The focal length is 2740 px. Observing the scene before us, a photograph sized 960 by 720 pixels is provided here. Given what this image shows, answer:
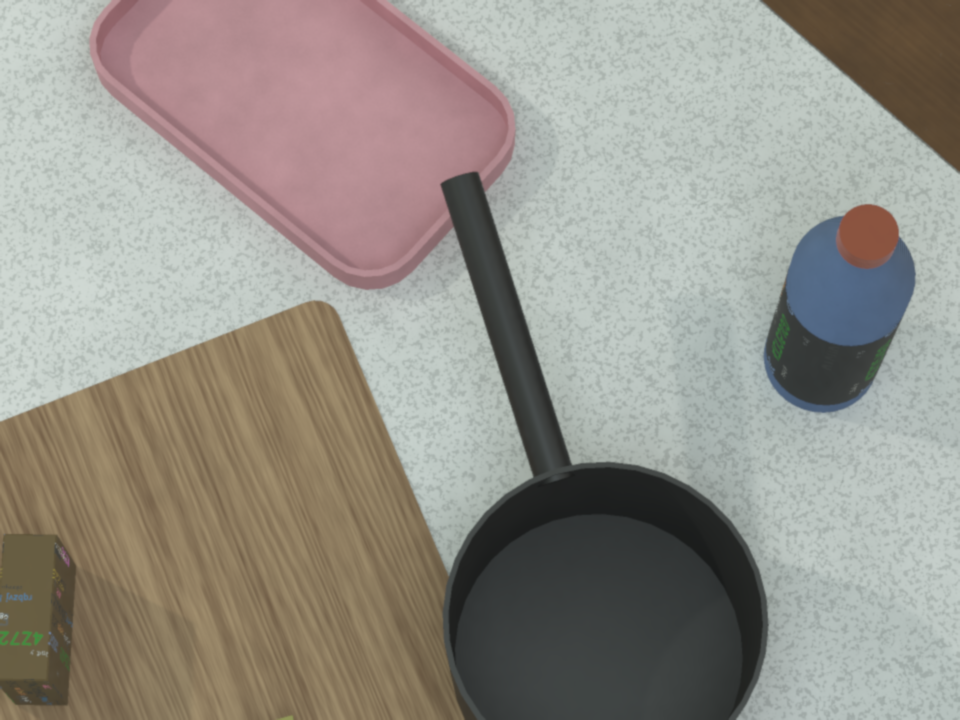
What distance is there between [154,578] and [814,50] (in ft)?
1.63

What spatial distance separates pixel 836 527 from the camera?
60.65 inches

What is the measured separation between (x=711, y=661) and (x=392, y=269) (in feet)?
0.94

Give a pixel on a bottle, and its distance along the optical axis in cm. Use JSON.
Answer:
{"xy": [839, 309], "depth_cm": 141.1}

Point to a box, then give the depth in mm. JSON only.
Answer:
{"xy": [36, 619], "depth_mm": 1450}

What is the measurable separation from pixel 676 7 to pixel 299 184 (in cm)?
25.0

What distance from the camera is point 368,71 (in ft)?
5.32

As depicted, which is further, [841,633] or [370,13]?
[370,13]

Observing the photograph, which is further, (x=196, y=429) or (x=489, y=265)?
(x=196, y=429)

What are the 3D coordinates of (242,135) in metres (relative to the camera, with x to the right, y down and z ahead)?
(-0.140, -0.132, 1.610)

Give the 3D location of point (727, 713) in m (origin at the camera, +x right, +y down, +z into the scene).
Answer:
(0.136, 0.194, 1.504)

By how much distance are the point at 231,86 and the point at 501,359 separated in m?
0.28

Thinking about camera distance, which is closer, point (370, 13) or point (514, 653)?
point (514, 653)

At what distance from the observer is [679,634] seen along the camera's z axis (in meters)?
1.52

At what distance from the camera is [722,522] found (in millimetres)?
1446

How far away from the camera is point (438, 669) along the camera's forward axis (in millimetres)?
1516

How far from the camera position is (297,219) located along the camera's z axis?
5.229ft

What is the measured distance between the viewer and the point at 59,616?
147.6 cm

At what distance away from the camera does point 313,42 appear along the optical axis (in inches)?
64.08
